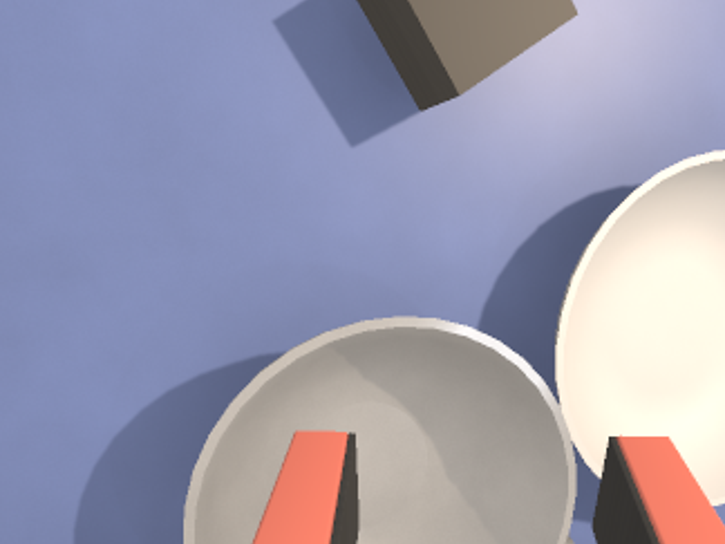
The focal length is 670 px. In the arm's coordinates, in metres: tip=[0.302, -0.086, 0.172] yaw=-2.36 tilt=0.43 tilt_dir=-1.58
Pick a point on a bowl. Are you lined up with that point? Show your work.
Bowl: at (424, 489)
Where the gripper would land: (341, 346)
Gap right in the picture ≈ 0.036 m
Gap up in the picture ≈ -0.062 m
Picture right, in the arm's axes = (cos(yaw), sin(yaw)) = (cos(-2.36), sin(-2.36)) = (-0.710, -0.704)
Picture up, in the arm's axes = (-sin(yaw), cos(yaw)) = (0.704, -0.710)
Move = gap right * picture right + gap up * picture up = 0.036 * (-0.710, -0.704) + (-0.062) * (0.704, -0.710) = (-0.069, 0.019) m
Target = tip + move = (0.302, -0.086) + (-0.069, 0.019) = (0.233, -0.067) m
Length of the move = sqrt((-0.069)^2 + 0.019^2) = 0.072 m
Lined up (within 0.02 m)? 0.072 >= 0.02, so no
